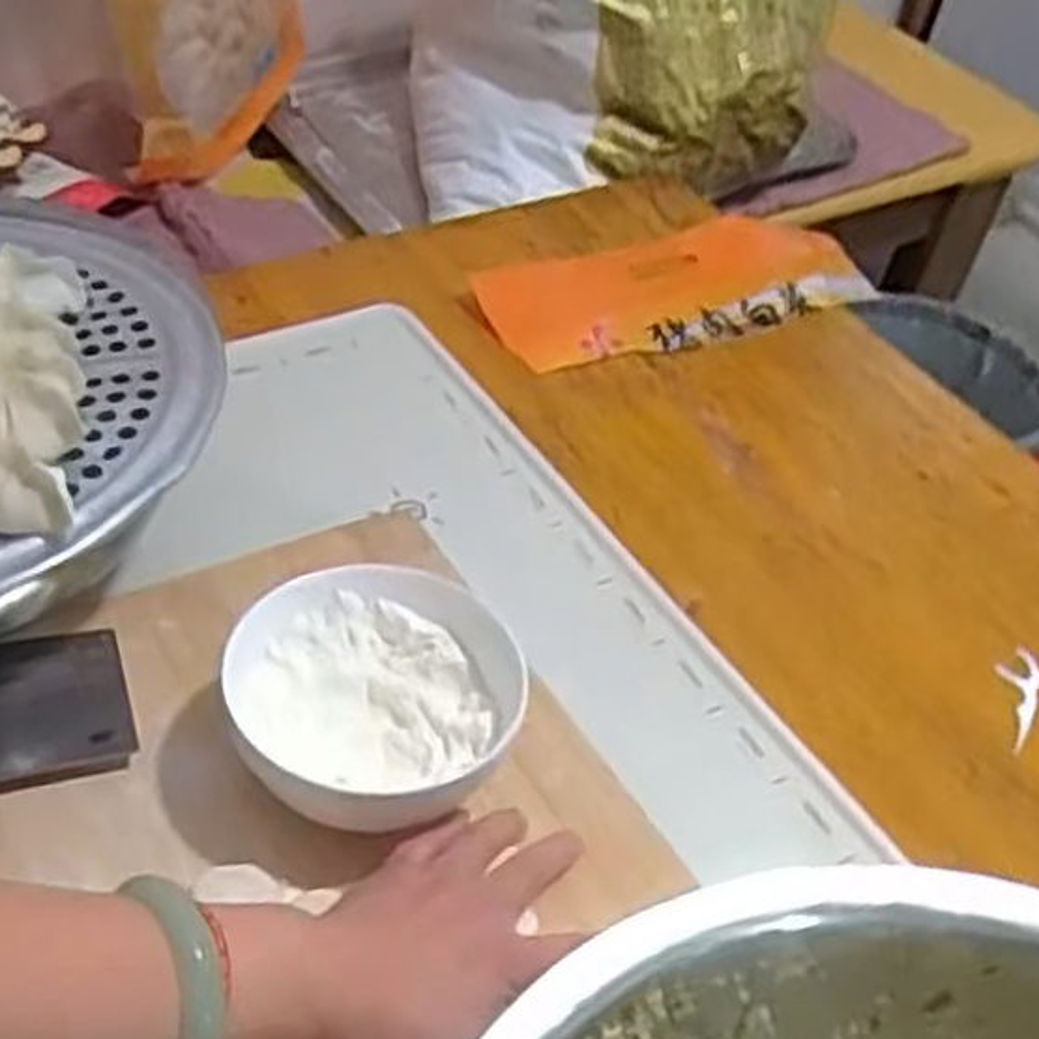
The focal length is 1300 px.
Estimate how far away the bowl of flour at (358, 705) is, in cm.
57.2
